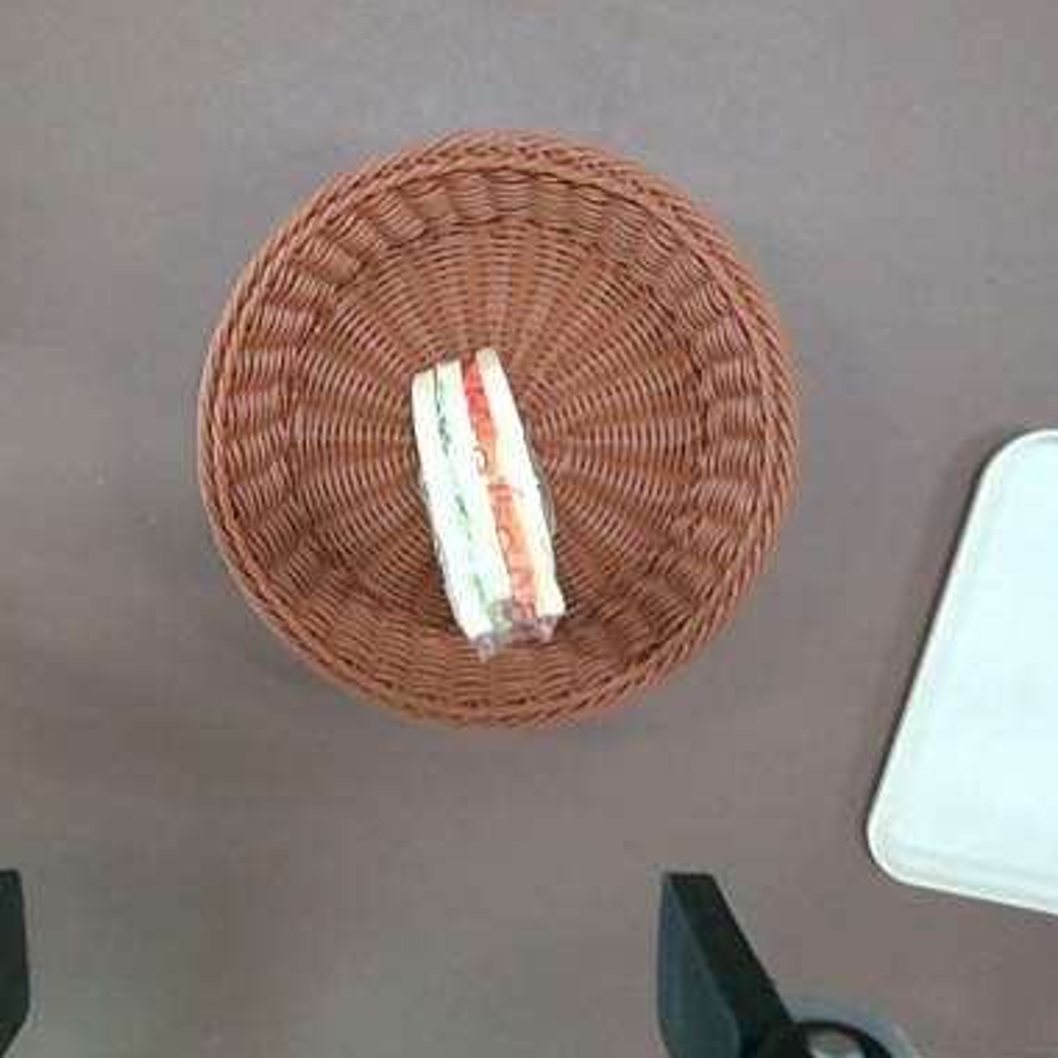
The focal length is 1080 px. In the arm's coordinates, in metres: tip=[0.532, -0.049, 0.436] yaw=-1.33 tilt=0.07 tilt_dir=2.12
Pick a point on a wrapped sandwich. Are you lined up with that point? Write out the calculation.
Wrapped sandwich: pixel (485, 499)
Where the gripper would land: (446, 518)
Gap right in the picture ≈ 0.019 m
Gap up in the picture ≈ 0.009 m
Picture right, in the arm's axes = (cos(yaw), sin(yaw)) = (cos(-1.33), sin(-1.33)) = (0.238, -0.971)
Picture up, in the arm's axes = (-sin(yaw), cos(yaw)) = (0.971, 0.238)
Move = gap right · picture right + gap up · picture up = 0.019 · (0.238, -0.971) + 0.009 · (0.971, 0.238) = (0.013, -0.016) m
Goal = tip + move = (0.532, -0.049) + (0.013, -0.016) = (0.545, -0.065) m
Length of the move = √(0.013² + (-0.016)²) = 0.021 m
Lined up (within 0.02 m)? 0.021 ≥ 0.02, so no
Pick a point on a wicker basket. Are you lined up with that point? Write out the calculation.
Wicker basket: pixel (672, 391)
Where the gripper would land: (446, 518)
Gap right in the picture ≈ 0.114 m
Gap up in the picture ≈ 0.054 m
Picture right, in the arm's axes = (cos(yaw), sin(yaw)) = (cos(-1.33), sin(-1.33)) = (0.238, -0.971)
Picture up, in the arm's axes = (-sin(yaw), cos(yaw)) = (0.971, 0.238)
Move = gap right · picture right + gap up · picture up = 0.114 · (0.238, -0.971) + 0.054 · (0.971, 0.238) = (0.080, -0.098) m
Goal = tip + move = (0.532, -0.049) + (0.080, -0.098) = (0.612, -0.147) m
Length of the move = √(0.080² + (-0.098)²) = 0.127 m
Lined up (within 0.02 m)? 0.127 ≥ 0.02, so no
